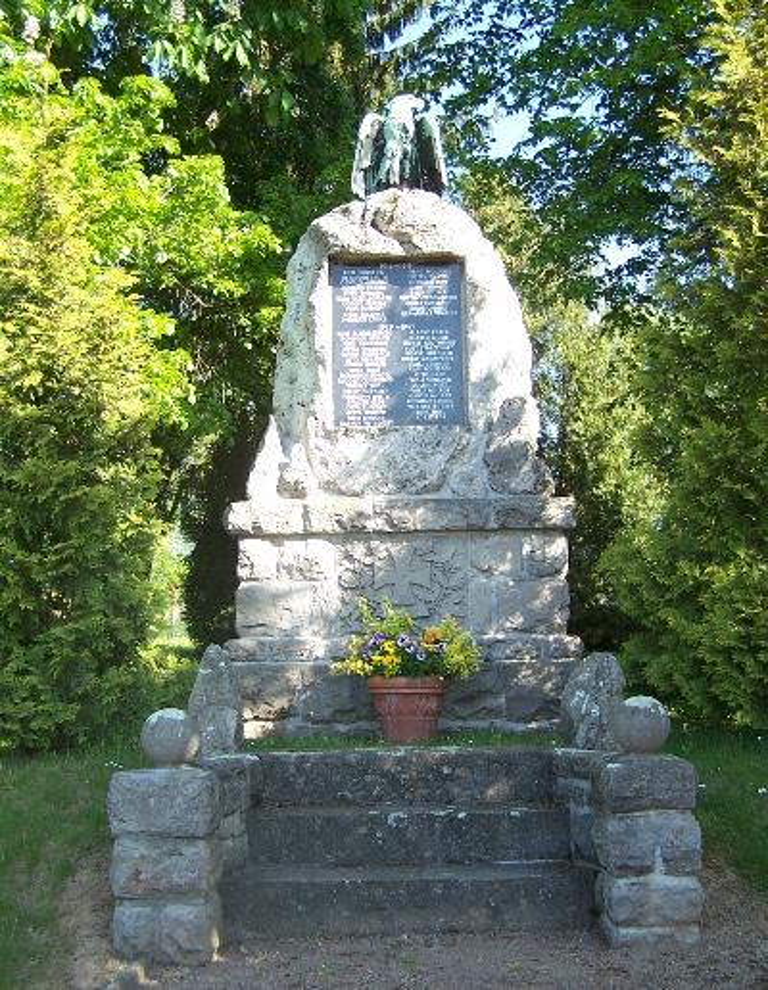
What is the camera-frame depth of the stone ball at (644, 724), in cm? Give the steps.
Edge pixels: (610, 724), (670, 724)
Actual span across the line of sight ~ 27.1 cm
Span in the image = 670 - 610 = 60 px
Focal length ~ 1210 px
Distance = focal length * actual span / span in the image = 1210 * 27.1 / 60 = 546.5 cm
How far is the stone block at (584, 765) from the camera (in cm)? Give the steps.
Edge pixels: (553, 754), (608, 755)
Actual span across the line of sight ~ 27.8 cm
Span in the image = sqrt((608 - 553)**2 + (755 - 754)**2) = 55 px
Distance = focal length * actual span / span in the image = 1210 * 27.8 / 55 = 611.6 cm
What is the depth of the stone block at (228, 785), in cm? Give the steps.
Edge pixels: (221, 754), (240, 812)
Actual span across the line of sight ~ 30.0 cm
Span in the image = sqrt((240 - 221)**2 + (812 - 754)**2) = 61 px
Distance = focal length * actual span / span in the image = 1210 * 30.0 / 61 = 595.1 cm
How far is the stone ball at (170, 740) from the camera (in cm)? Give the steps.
Edge pixels: (140, 739), (200, 739)
Actual span across the line of sight ~ 27.0 cm
Span in the image = 200 - 140 = 60 px
Distance = focal length * actual span / span in the image = 1210 * 27.0 / 60 = 544.5 cm
